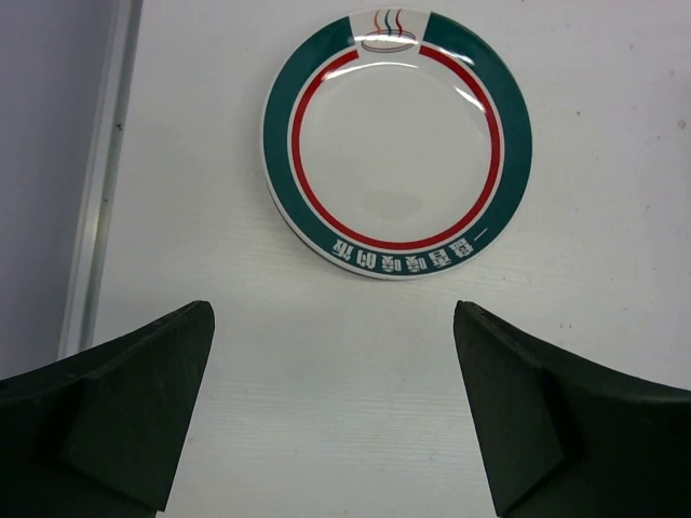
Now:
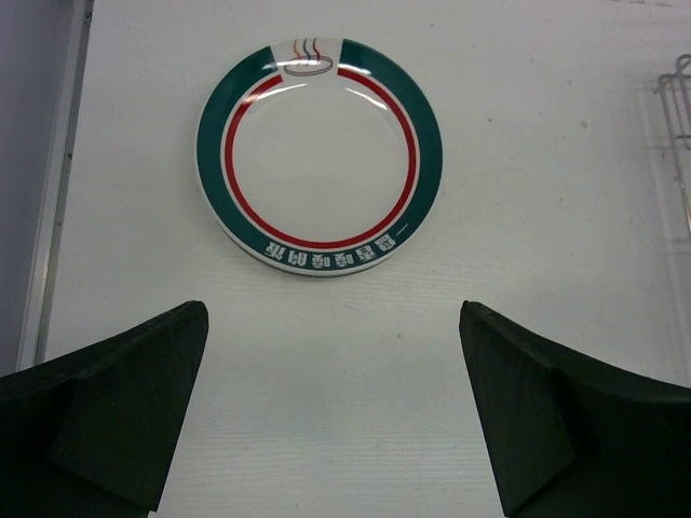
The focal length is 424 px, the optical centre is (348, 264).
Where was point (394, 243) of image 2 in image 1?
[472, 249]
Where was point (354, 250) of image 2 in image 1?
[427, 254]
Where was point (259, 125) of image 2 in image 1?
[329, 107]
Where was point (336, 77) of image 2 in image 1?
[418, 56]
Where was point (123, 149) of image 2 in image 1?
[179, 124]
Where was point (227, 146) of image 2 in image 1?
[294, 129]
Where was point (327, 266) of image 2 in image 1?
[398, 270]
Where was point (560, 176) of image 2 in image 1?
[650, 181]
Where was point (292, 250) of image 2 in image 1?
[360, 250]
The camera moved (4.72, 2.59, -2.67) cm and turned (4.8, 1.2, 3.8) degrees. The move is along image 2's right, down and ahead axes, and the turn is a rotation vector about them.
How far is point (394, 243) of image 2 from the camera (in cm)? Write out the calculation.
Match in image 1: (472, 249)
Lens distortion: small
Corrected for the turn = (472, 249) rotated by (-4.8, -1.2, -3.8) degrees = (462, 277)
Disparity in x = 462 - 394 = 68 px
Pixels from centre = 462 - 348 = 114 px
Depth = (focal length · move right - pixels from centre · move ahead) / disparity = (424 · 4.72 - 114 · (-2.67)) / 68 = (2001.28 - (-304.38)) / 68 = 2305.66 / 68 = 33.9 cm
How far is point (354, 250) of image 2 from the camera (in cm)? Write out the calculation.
Match in image 1: (427, 254)
Lens distortion: small
Corrected for the turn = (427, 254) rotated by (-4.8, -1.2, -3.8) degrees = (418, 285)
Disparity in x = 418 - 354 = 64 px
Pixels from centre = 418 - 348 = 70 px
Depth = (focal length · move right - pixels from centre · move ahead) / disparity = (424 · 4.72 - 70 · (-2.67)) / 64 = (2001.28 - (-186.9)) / 64 = 2188.18 / 64 = 34.2 cm
